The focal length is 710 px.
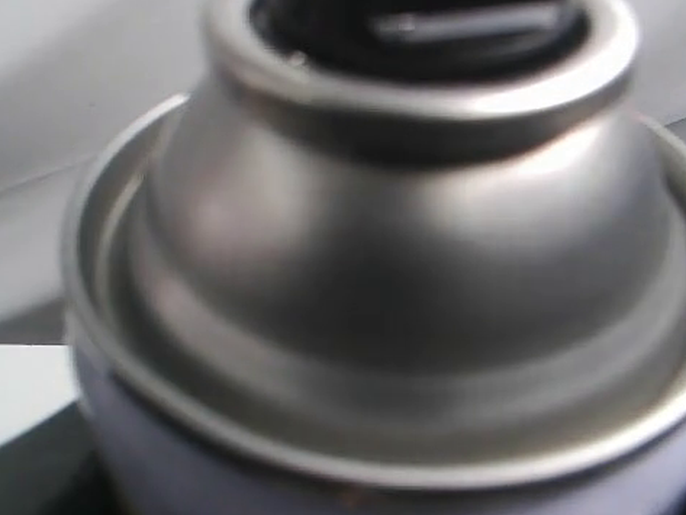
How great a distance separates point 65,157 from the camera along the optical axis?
29.47 inches

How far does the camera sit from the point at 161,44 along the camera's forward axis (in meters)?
0.660

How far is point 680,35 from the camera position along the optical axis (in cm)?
63.6

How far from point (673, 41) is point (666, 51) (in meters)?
0.011

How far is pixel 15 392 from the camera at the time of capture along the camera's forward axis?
543mm

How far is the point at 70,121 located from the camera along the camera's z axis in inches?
28.30

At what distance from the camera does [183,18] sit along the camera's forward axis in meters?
0.642

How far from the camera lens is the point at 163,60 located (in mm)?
672

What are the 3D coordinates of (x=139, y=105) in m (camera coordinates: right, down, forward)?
(-0.199, -0.150, 0.706)

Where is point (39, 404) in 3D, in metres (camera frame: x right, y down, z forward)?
(-0.215, 0.103, 0.533)

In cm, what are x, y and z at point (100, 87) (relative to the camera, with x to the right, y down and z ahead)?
(-23.2, -16.3, 69.1)

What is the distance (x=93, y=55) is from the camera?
2.196ft

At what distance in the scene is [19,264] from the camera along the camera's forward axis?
32.89 inches
